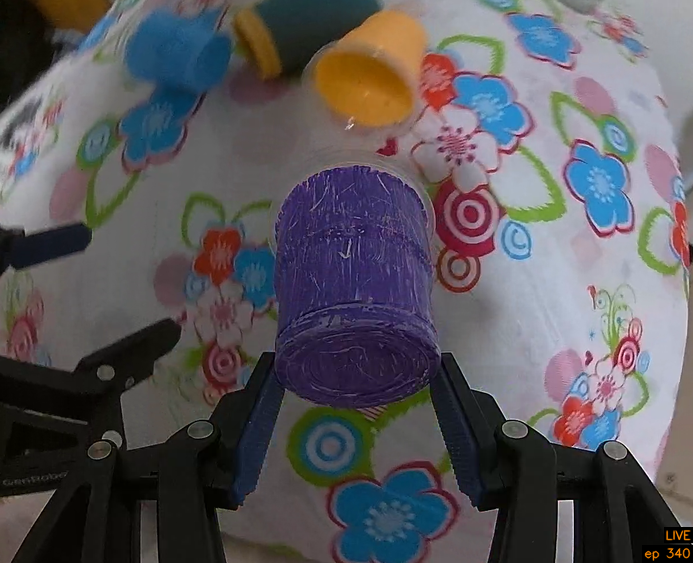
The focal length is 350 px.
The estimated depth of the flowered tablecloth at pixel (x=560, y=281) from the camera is twenty-one centimetres.
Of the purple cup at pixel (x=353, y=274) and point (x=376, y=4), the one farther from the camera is point (x=376, y=4).
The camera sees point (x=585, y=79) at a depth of twenty-four centimetres.
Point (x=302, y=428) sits twenty centimetres from the camera.
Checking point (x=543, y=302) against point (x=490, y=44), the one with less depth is point (x=543, y=302).
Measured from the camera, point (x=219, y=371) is twenty-one centimetres away.
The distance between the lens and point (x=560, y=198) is twenty-two centimetres.
